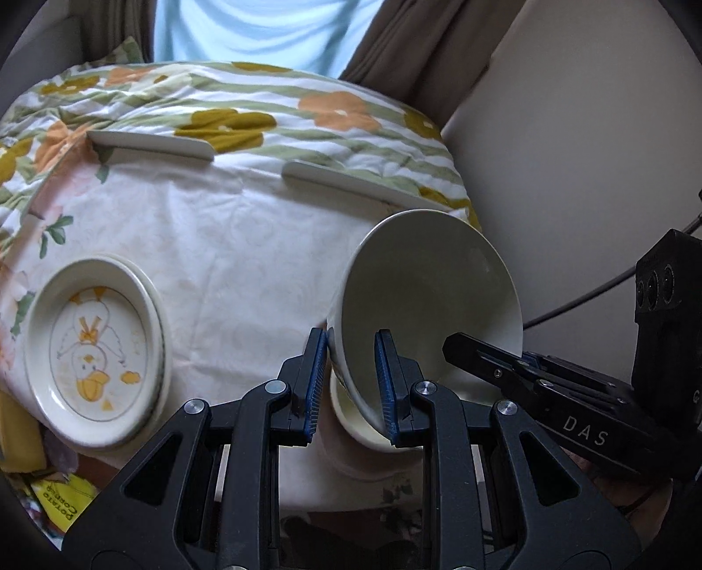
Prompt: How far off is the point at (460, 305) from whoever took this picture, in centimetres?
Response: 16.4

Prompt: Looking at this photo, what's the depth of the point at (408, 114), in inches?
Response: 42.3

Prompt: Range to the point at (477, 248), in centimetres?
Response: 14.8

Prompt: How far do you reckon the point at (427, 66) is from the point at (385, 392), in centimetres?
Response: 140.9

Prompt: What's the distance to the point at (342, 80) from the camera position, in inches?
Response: 43.1

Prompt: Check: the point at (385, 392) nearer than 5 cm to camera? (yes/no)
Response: no

